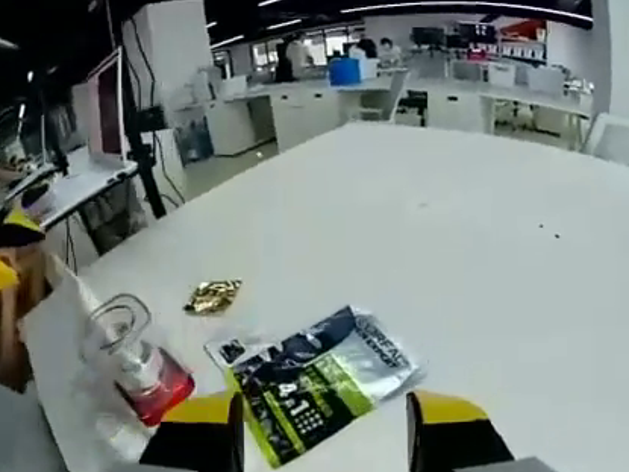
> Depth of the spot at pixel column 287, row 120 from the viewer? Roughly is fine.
Around 289 cm.
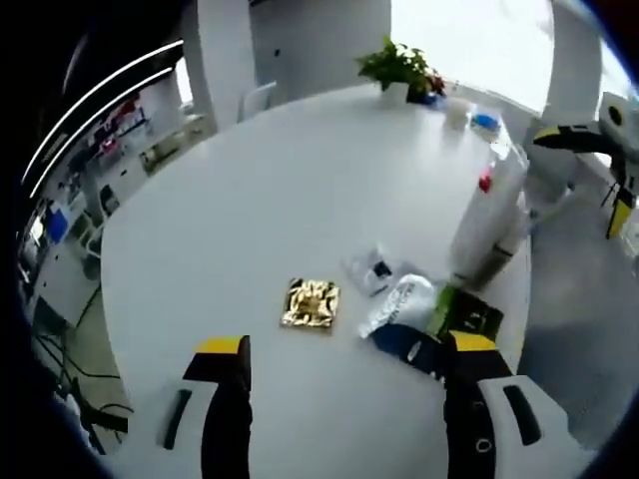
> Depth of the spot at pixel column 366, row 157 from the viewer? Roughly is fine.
Around 46 cm.
